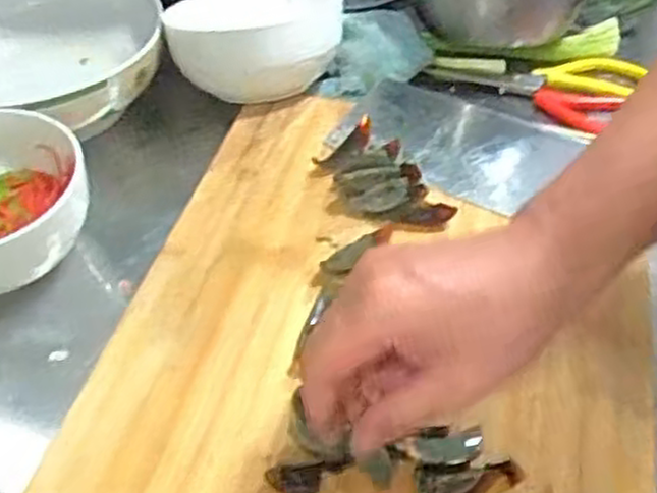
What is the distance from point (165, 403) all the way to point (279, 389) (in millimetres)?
65

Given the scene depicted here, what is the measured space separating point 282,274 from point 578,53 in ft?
1.25

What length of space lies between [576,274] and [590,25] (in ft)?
1.57

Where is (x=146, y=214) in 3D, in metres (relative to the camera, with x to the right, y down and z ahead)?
(-0.156, -0.027, 0.664)

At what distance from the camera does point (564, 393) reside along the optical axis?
1.414 feet

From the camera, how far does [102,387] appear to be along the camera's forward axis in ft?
1.49

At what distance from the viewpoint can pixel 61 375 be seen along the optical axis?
0.61m

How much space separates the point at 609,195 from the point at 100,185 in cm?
43.9

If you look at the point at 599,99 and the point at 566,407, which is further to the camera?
the point at 599,99

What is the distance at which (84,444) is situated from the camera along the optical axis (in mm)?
426

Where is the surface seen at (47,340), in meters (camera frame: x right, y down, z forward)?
(-0.217, 0.073, 0.600)

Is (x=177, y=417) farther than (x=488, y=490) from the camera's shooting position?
Yes

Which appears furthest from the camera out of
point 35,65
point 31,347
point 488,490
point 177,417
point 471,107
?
point 35,65

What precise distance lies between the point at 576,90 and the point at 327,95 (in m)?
0.22

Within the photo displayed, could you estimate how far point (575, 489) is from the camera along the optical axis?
405 millimetres

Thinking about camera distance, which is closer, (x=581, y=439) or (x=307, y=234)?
(x=581, y=439)

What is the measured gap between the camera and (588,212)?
13.34 inches

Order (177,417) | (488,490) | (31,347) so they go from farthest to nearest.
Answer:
(31,347) → (177,417) → (488,490)

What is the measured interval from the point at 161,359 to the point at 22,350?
0.590ft

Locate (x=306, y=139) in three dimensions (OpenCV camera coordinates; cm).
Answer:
(-1.7, -8.3, 60.4)

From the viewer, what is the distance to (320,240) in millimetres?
528

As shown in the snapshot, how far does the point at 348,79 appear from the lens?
66.6cm

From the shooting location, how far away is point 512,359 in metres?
0.33
